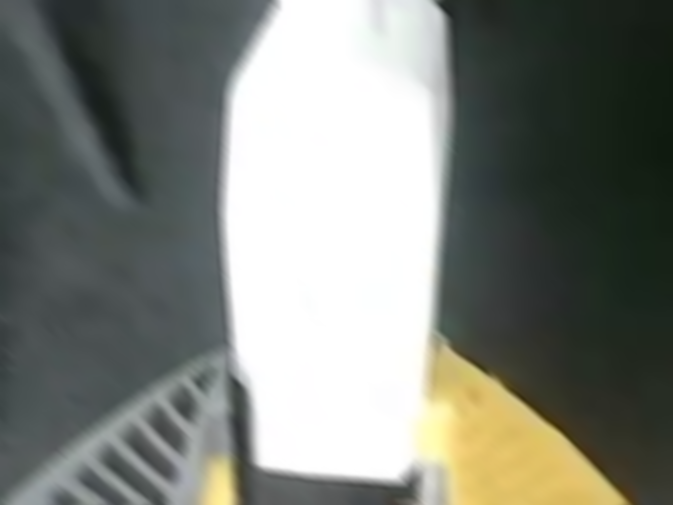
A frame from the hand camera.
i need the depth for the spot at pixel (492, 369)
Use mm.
199 mm.
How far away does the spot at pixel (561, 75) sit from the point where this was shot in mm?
159 mm.
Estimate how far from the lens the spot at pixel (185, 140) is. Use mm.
164 mm.
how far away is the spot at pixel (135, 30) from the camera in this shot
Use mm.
152 mm.
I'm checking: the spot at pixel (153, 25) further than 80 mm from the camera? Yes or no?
Yes.
